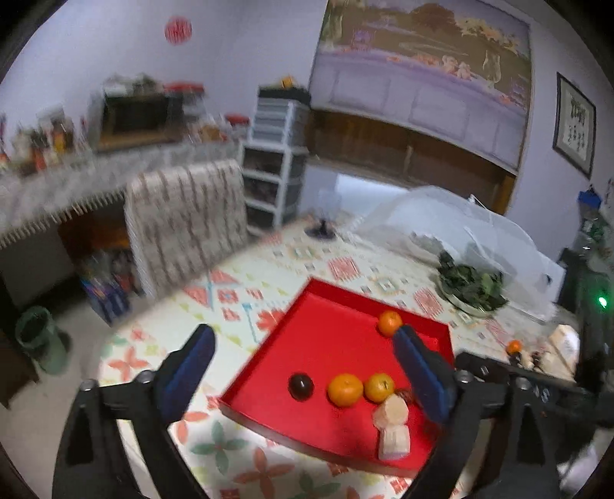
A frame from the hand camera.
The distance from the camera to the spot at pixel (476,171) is 47.5 in.
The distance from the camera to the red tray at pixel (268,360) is 9.7 in.
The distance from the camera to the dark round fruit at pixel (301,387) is 7.9 in.
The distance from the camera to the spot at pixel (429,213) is 22.8 in.
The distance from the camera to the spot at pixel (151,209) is 16.7 in.
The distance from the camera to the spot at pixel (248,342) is 10.6 in.
